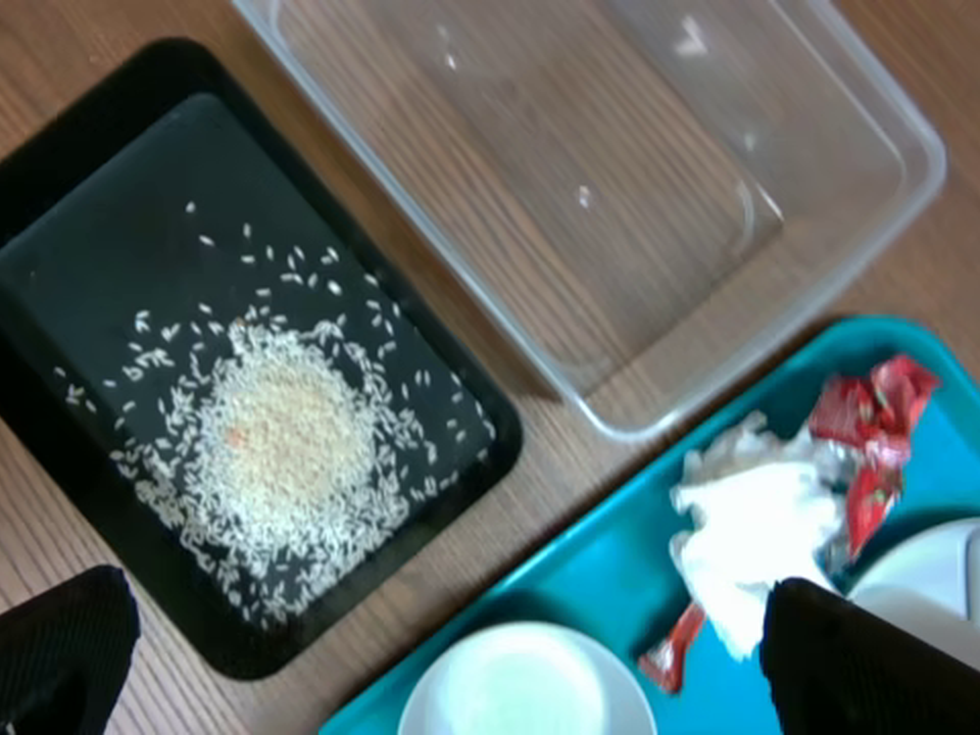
| vertical fingertip jog to the white plate seen at x=523, y=680 in wrist frame | down: 22.3 cm |
| end effector approach distance the crinkled red foil wrapper seen at x=864, y=417 | 18.9 cm |
| the white plate seen at x=523, y=680 lateral position vs fingertips | right: 3.8 cm |
| the crinkled red foil wrapper seen at x=864, y=417 lateral displacement relative to the gripper | right: 18.8 cm |
| the white plate seen at x=523, y=680 along-axis offset from the jaw tips | 16.5 cm |
